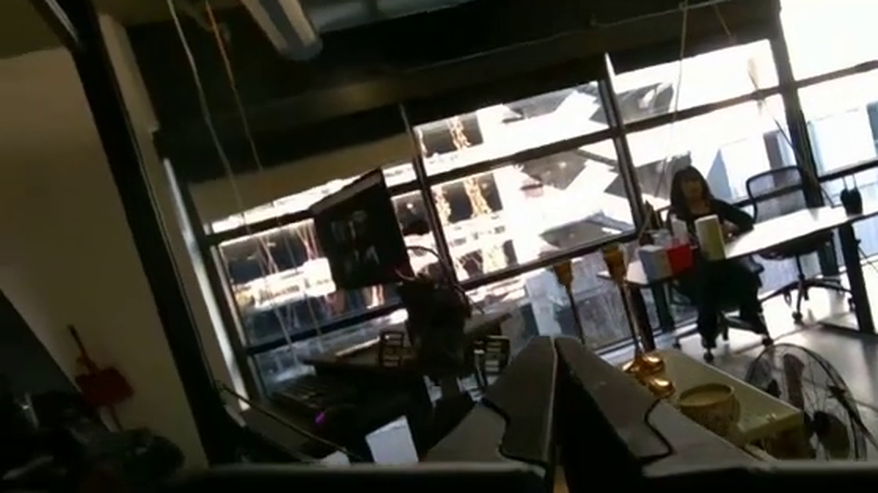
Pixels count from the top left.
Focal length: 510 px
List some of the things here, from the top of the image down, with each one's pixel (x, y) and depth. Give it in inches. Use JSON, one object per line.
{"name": "black cup", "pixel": [850, 200], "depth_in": 114.4}
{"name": "black office chair", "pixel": [767, 204], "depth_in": 173.5}
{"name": "black monitor", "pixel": [357, 230], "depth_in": 65.2}
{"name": "red box", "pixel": [680, 258], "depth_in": 102.6}
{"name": "red tool", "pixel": [102, 388], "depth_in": 135.5}
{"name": "gold bowl", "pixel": [715, 407], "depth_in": 20.4}

